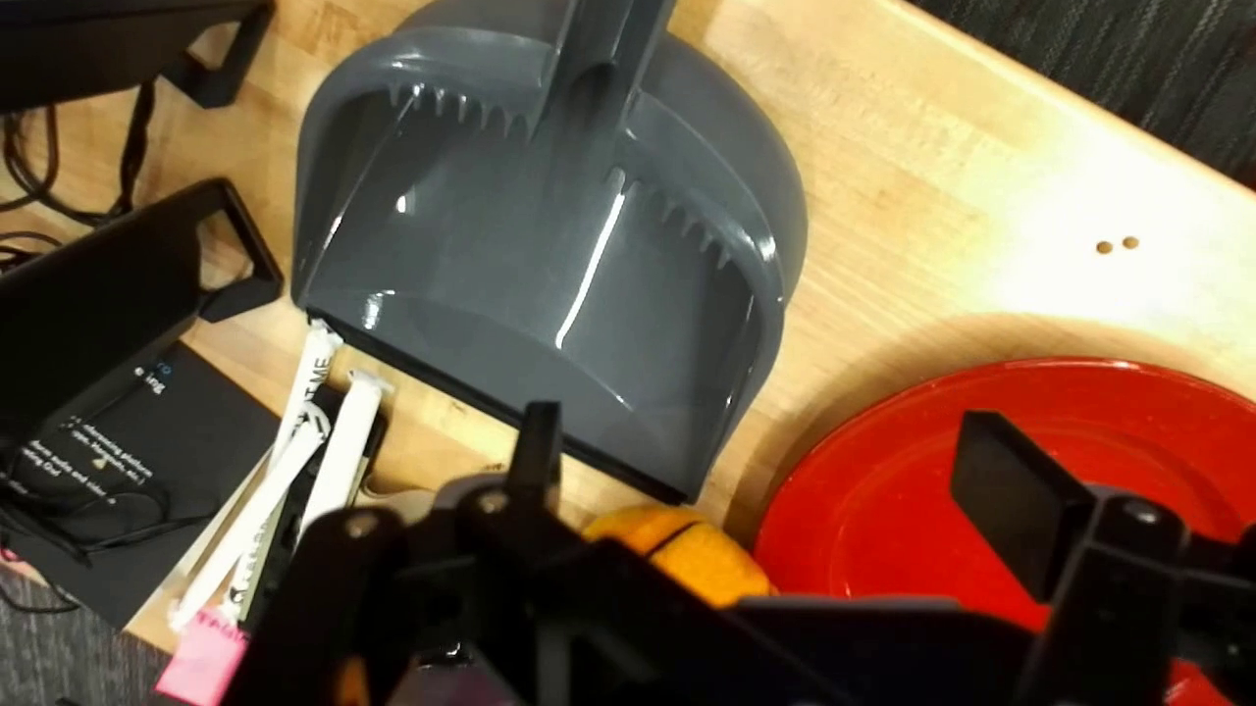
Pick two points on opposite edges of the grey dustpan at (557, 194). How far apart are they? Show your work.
True size ≈ 18.6 cm
Opposite edges: (327, 79), (783, 308)
Size in the image = √((783 - 327)² + (308 - 79)²) = 510 px
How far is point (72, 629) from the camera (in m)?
2.40
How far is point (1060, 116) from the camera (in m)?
0.28
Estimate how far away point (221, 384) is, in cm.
41.9
